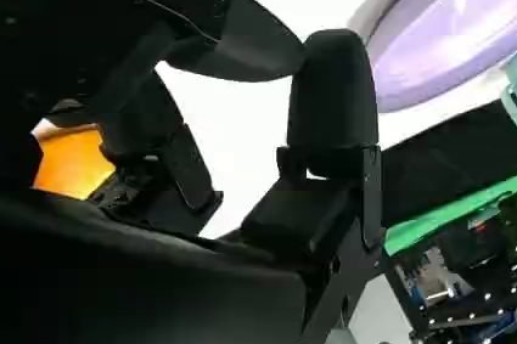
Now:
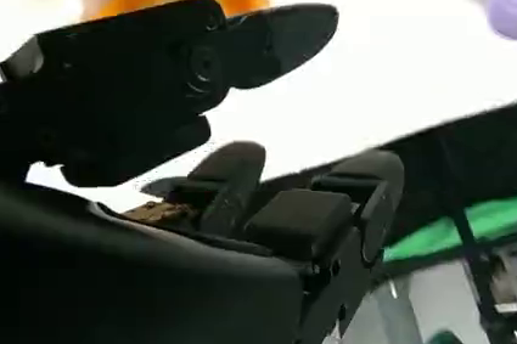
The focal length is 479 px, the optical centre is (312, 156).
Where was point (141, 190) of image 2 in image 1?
hidden
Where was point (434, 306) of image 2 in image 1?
[369, 321]
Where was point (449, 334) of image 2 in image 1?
out of view
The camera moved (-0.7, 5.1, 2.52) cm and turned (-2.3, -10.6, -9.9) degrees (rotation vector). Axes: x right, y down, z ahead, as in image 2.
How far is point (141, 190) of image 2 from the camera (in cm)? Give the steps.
Same point in image 1: hidden, so can't triangulate
Depth ≈ 48.9 cm
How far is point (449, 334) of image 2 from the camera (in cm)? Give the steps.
Same point in image 1: out of view, so can't triangulate
Depth ≈ 134.0 cm
